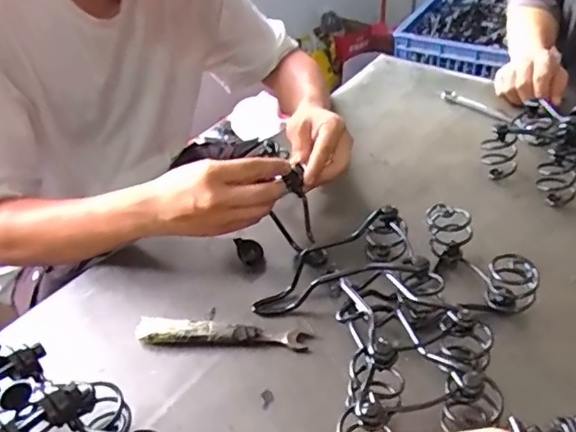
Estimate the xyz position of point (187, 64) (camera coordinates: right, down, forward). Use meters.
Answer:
(-0.165, -0.250, 0.918)

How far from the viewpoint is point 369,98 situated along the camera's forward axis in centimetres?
92.4

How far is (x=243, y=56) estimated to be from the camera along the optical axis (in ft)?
3.144

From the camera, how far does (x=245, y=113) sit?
1.416 meters

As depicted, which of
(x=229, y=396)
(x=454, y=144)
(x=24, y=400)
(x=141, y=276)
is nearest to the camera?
(x=24, y=400)

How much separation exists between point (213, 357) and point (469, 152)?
442mm

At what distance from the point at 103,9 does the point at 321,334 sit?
56.7cm

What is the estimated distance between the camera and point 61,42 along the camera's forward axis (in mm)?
738

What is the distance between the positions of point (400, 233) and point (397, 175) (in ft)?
0.567

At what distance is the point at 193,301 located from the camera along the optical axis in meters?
0.586

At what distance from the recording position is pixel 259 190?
55.2cm

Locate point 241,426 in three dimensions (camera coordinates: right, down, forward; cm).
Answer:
(-3.9, 17.7, 46.9)

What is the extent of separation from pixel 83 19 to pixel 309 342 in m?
0.523

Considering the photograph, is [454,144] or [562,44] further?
[562,44]

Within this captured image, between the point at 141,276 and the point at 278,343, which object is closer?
the point at 278,343

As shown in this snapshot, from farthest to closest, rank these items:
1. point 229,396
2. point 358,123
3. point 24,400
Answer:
point 358,123
point 229,396
point 24,400

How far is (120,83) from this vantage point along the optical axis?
864 mm

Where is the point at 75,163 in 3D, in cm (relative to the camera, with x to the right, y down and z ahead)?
(-32.1, -8.0, 84.0)

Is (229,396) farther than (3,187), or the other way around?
(3,187)

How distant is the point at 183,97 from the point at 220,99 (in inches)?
4.84

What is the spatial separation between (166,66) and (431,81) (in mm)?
441

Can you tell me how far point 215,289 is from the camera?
23.50 inches

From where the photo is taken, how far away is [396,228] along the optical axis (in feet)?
1.902
